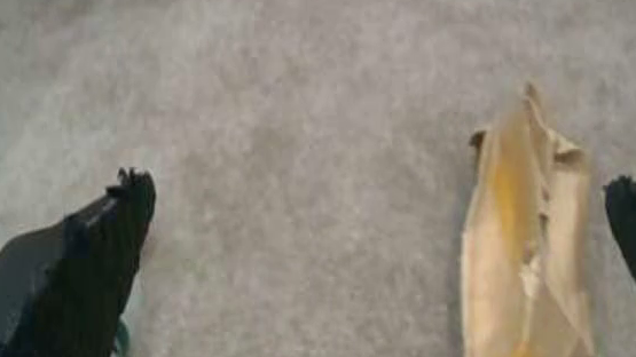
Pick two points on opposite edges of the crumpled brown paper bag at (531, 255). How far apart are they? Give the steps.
True span ≈ 8.7 cm
Endpoints: (460, 256), (585, 255)
Span in pixels = √((585 - 460)² + (256 - 255)²) = 125 px
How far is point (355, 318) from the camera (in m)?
0.408
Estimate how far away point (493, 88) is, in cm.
51.9
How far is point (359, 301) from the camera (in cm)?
41.7
